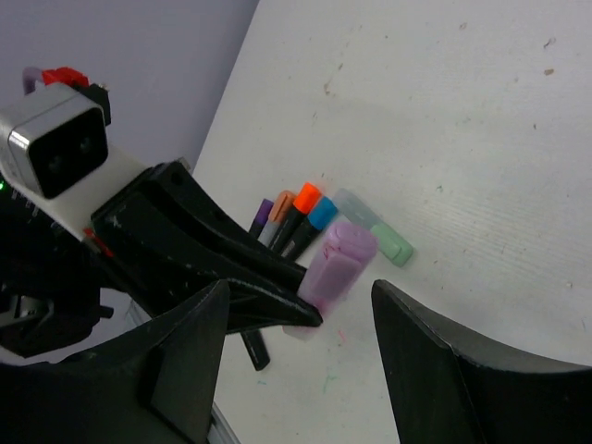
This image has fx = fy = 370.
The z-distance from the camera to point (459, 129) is 339 millimeters.
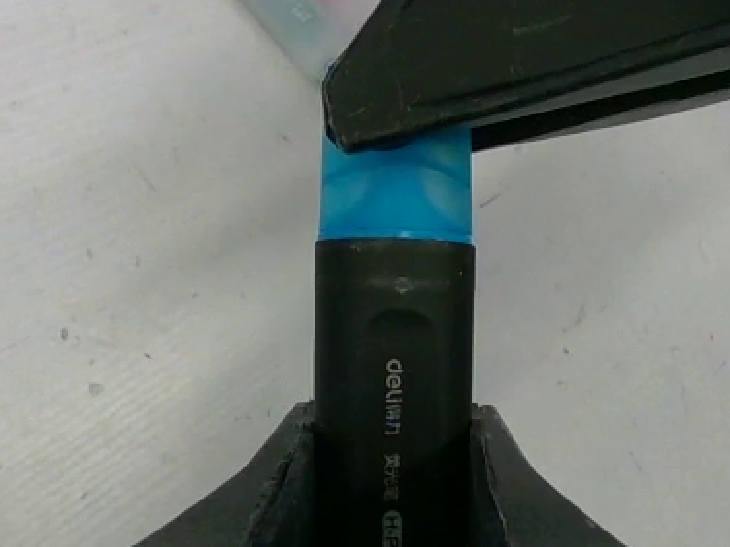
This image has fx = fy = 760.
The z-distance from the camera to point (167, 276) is 250 millimeters.
